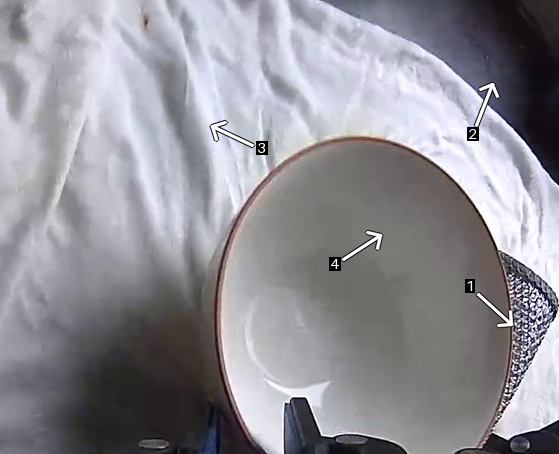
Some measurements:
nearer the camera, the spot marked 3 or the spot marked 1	The spot marked 1.
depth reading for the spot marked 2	35 cm.
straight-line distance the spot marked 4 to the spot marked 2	22 cm.
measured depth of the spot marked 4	19 cm.
